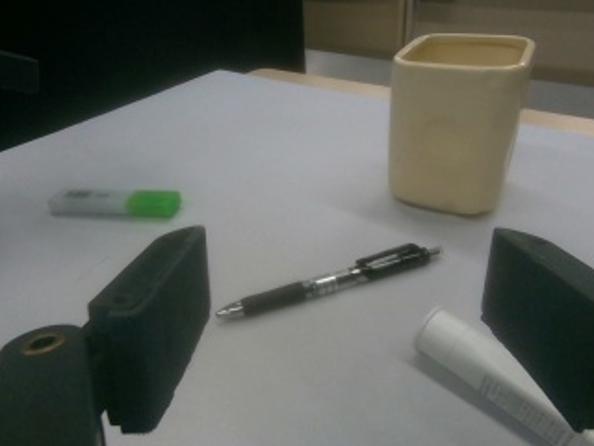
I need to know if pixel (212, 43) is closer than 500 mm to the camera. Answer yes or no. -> no
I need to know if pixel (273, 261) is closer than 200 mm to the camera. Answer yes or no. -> no
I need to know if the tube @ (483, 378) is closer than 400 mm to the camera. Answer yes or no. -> yes
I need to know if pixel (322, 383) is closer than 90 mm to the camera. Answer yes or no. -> no
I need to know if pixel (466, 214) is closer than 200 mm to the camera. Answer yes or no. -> no
